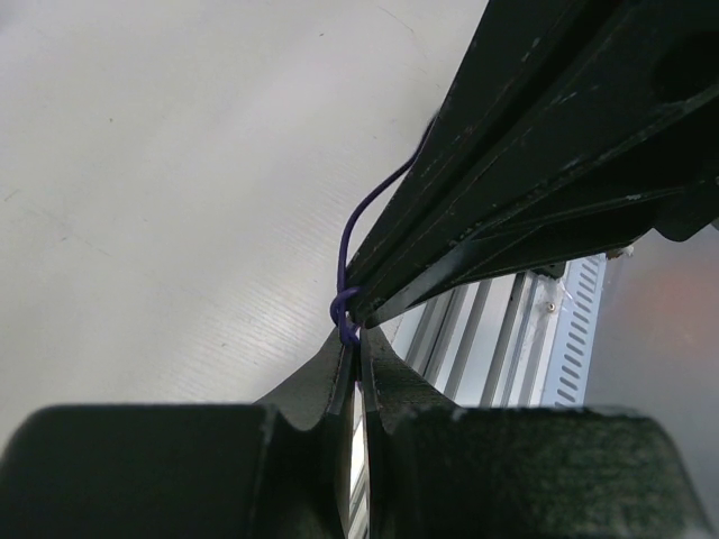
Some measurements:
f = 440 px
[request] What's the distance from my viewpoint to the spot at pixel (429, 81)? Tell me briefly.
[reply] 44.2 centimetres, roughly.
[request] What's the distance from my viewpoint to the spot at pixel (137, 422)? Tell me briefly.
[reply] 3.3 centimetres, roughly.
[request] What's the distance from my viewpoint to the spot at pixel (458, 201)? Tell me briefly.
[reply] 9.3 centimetres, roughly.
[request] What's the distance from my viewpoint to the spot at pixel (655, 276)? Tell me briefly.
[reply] 44.7 centimetres, roughly.
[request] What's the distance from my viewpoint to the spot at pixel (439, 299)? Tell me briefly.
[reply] 35.5 centimetres, roughly.
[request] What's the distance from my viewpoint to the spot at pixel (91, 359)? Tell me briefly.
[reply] 25.4 centimetres, roughly.
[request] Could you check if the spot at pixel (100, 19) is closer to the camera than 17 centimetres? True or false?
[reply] False.
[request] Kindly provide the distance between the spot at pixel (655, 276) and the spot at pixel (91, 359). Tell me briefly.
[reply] Looks like 49.9 centimetres.
